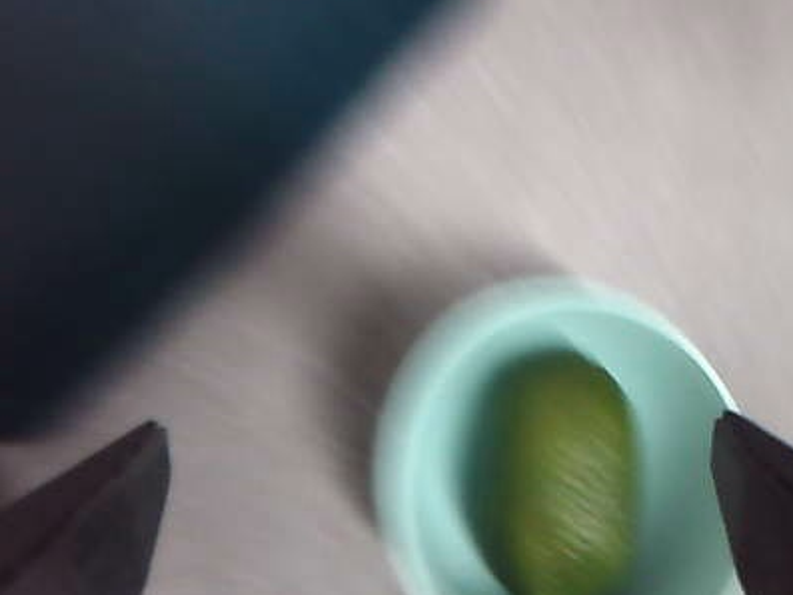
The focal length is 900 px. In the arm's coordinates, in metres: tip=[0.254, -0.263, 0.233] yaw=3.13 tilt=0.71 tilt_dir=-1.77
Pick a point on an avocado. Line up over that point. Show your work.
Avocado: at (558, 486)
Going straight down, the gripper lands at: (351, 508)
Offset right in the image: about 0.063 m
Offset up in the image: about 0.005 m
Image right, in the arm's axes = (cos(yaw), sin(yaw)) = (cos(3.13), sin(3.13)) = (-1.000, 0.012)
Image up, in the arm's axes = (-sin(yaw), cos(yaw)) = (-0.012, -1.000)
Move = offset right * image right + offset up * image up = 0.063 * (-1.000, 0.012) + 0.005 * (-0.012, -1.000) = (-0.063, -0.004) m
New position = tip + move = (0.254, -0.263) + (-0.063, -0.004) = (0.191, -0.267) m
Distance to move = sqrt((-0.063)^2 + (-0.004)^2) = 0.063 m
Lined up before the move (within 0.02 m)? 0.063 >= 0.02, so no
